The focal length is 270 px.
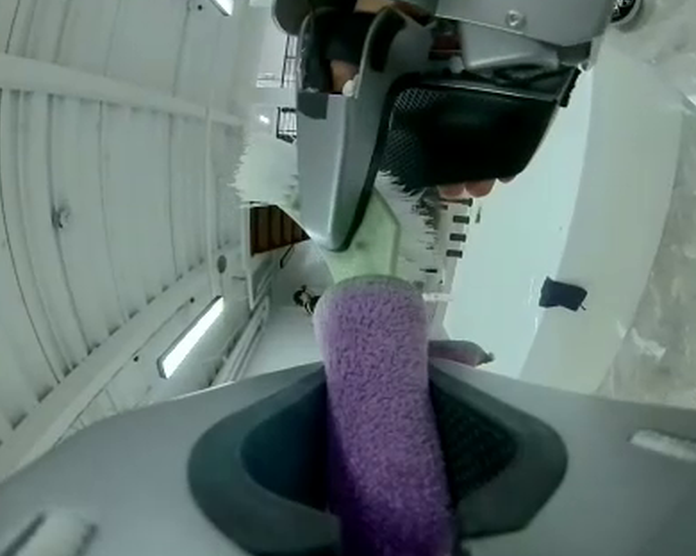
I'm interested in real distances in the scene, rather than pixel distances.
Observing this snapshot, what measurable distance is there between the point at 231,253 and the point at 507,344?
3.316 m

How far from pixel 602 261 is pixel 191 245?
125.70 inches

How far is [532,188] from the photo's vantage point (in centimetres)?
80.3

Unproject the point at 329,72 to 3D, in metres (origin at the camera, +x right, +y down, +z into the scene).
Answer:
(-0.009, -0.078, 0.084)

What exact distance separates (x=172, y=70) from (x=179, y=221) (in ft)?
4.519

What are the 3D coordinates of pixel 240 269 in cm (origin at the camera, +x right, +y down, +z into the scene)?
(-154.4, -8.6, 378.1)

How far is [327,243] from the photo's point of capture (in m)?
0.131

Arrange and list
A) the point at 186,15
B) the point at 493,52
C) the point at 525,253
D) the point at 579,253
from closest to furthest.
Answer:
the point at 493,52 → the point at 579,253 → the point at 525,253 → the point at 186,15

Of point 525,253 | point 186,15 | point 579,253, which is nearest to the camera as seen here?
point 579,253

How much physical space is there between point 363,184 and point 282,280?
565.3 centimetres

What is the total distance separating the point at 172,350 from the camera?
1.943m

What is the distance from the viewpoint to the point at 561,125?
60.8cm

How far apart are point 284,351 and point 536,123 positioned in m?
4.208

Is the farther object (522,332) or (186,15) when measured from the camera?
(186,15)

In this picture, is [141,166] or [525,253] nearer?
[525,253]

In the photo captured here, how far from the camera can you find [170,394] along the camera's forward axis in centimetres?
238.8

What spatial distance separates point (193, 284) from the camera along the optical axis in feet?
8.378

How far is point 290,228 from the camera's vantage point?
459.1 centimetres

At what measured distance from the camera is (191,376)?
281.1 cm

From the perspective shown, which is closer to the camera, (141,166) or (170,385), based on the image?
(141,166)

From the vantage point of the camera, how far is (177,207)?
2.292 m

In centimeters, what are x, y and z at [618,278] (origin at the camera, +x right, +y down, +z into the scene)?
(93.3, 4.7, 68.4)

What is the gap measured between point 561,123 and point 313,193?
95.5 centimetres
